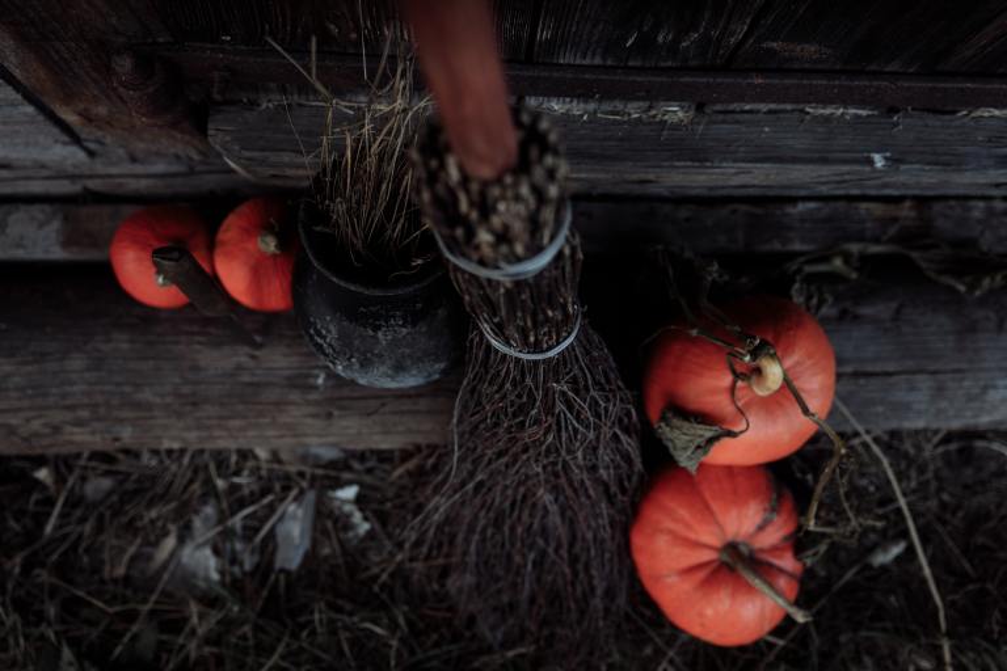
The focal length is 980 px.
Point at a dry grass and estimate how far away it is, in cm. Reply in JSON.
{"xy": [374, 173], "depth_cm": 88.9}
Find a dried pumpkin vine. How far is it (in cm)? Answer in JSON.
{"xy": [762, 384], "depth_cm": 93.9}
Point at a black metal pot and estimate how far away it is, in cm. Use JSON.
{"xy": [374, 315], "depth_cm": 92.2}
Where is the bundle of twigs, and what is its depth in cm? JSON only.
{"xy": [529, 410], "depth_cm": 96.7}
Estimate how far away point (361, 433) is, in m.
1.179
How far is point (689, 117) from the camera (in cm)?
101.0
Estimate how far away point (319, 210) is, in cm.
91.4
